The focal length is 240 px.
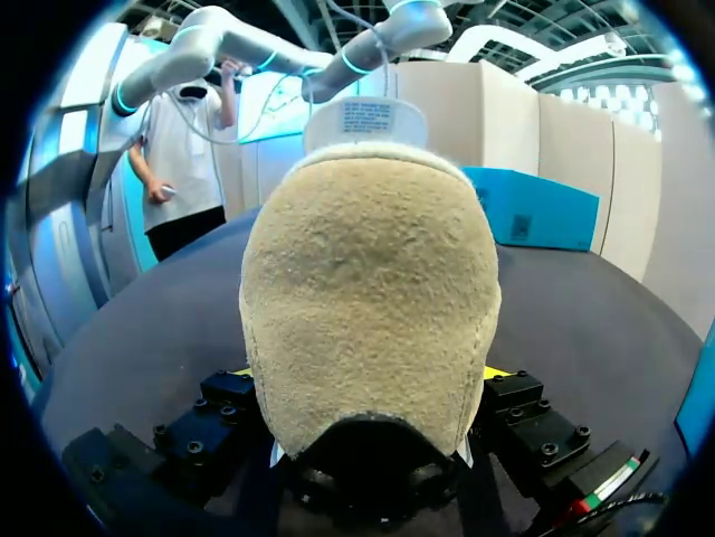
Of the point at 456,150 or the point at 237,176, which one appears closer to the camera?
the point at 456,150

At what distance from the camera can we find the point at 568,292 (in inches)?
8.98

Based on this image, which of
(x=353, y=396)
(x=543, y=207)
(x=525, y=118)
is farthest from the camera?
(x=525, y=118)

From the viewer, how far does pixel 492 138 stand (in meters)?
1.38

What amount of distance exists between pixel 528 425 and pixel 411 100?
201.7 cm

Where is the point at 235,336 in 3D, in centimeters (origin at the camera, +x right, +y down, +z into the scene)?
(-11.3, 5.0, 16.5)

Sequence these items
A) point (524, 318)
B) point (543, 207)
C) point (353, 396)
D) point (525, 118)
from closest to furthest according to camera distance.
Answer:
point (353, 396), point (524, 318), point (543, 207), point (525, 118)

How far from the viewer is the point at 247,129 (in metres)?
1.49

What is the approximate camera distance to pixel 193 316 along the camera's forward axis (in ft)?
0.60

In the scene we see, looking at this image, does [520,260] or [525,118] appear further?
[525,118]

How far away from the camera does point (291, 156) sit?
5.378ft

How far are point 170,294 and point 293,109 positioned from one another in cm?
182.1

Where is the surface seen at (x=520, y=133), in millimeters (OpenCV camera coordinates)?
(1234, -1186, 1424)

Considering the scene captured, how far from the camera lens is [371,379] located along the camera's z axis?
0.05m

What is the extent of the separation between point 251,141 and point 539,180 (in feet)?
6.65

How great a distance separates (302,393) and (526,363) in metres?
0.16

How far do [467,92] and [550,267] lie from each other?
1.72 m

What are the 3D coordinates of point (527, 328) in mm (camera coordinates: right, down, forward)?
(140, 48, 176)

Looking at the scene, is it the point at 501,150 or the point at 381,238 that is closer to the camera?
the point at 381,238

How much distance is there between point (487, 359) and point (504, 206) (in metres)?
0.33

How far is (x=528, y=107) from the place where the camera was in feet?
4.35

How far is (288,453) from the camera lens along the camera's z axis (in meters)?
0.06

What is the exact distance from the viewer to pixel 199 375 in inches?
4.79
